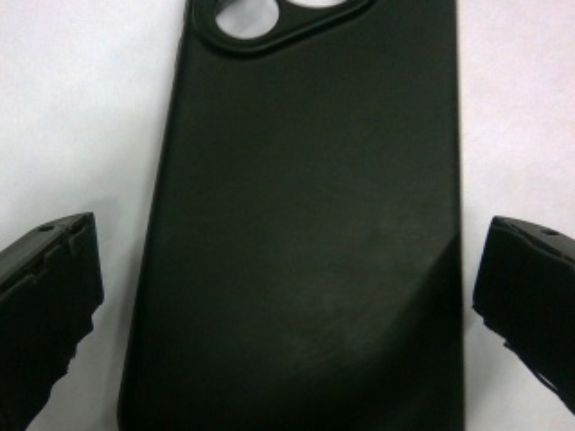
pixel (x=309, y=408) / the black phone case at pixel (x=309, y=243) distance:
1.4 in
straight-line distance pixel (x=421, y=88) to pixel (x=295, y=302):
2.5 in
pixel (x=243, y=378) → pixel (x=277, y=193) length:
1.7 in
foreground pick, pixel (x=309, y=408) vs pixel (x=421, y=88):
pixel (x=309, y=408)
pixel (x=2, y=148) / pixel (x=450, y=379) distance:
5.1 in
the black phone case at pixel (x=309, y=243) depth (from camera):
3.7 in
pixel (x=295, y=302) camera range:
3.6 in
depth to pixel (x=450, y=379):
3.6 in
